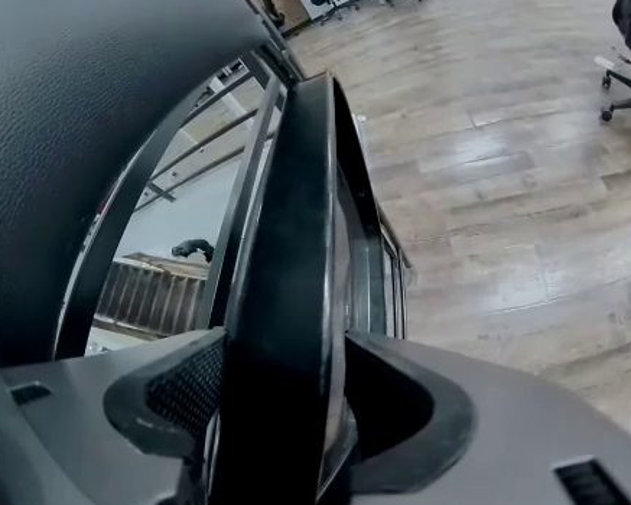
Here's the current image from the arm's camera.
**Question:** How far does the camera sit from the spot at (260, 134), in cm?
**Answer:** The depth is 43.7 centimeters.

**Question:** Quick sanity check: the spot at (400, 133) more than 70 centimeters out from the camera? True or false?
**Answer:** true

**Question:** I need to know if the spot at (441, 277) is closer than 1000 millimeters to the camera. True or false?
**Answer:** true

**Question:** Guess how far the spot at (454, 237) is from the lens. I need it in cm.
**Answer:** Approximately 74.8 centimeters.

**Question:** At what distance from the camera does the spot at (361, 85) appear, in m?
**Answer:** 1.309 meters.

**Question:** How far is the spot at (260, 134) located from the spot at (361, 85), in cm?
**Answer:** It's about 135.8 centimeters.

